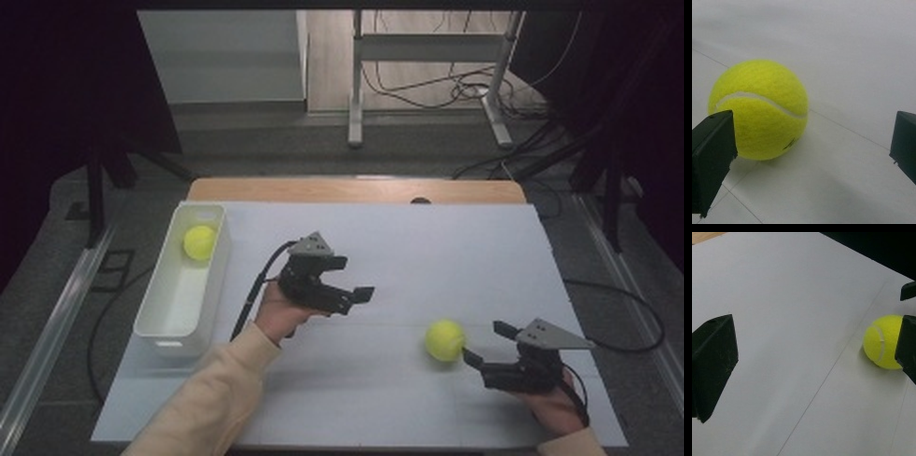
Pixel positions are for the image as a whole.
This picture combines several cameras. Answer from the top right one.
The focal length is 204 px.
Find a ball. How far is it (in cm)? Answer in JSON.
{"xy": [758, 108], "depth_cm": 11.3}
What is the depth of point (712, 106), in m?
0.124
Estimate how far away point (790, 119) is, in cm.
12.2
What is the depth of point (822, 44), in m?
0.257
